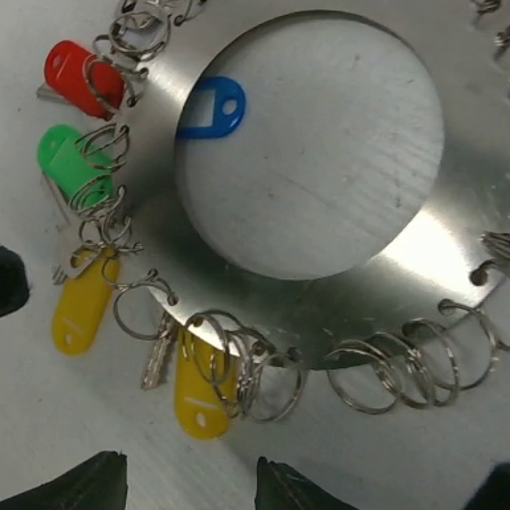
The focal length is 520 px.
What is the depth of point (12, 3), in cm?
24.8
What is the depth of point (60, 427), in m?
0.211
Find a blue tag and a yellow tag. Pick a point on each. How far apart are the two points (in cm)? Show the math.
Blue tag: pixel (229, 100), depth ≈ 17.9 cm
Yellow tag: pixel (82, 302), depth ≈ 20.5 cm
Offset across the image ≈ 9.2 cm
Depth offset = 20.5 − 17.9 = 2.6 cm
Straight-line distance = √(offset across the image² + depth offset²) = √(9.2² + 2.6²) = 9.6 cm
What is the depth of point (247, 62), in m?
0.177
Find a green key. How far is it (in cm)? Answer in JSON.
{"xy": [62, 162], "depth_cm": 21.6}
